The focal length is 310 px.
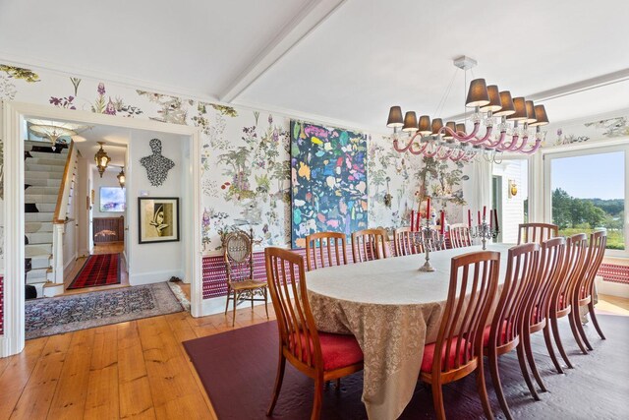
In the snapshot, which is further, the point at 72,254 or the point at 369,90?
the point at 72,254

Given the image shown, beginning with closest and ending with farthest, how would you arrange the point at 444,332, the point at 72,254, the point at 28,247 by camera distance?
the point at 444,332
the point at 28,247
the point at 72,254

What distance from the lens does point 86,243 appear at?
7996 millimetres

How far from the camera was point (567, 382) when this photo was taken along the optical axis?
7.10 ft

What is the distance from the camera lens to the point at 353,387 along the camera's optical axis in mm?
2156

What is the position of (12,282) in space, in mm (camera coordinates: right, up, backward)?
(-2540, -611, -2639)

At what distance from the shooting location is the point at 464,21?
2066mm

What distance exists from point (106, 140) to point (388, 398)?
6585 millimetres

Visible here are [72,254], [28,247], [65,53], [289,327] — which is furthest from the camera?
[72,254]

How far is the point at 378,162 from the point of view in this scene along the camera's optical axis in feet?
16.6

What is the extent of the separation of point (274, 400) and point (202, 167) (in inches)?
100

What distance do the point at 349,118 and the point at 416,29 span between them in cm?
229

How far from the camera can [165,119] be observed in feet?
10.9

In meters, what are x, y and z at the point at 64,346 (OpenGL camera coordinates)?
(-2.22, -1.21, -2.78)

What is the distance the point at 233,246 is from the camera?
12.1ft

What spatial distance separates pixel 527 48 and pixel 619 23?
20.4 inches

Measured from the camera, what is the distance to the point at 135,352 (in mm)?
2664

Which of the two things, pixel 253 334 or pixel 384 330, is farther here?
pixel 253 334

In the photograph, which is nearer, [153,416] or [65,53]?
[153,416]

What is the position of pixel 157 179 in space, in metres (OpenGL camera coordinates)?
(-2.59, 0.50, -5.20)

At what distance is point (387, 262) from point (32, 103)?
3.33m

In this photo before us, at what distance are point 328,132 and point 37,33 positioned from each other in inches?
122

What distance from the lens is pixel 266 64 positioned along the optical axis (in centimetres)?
263
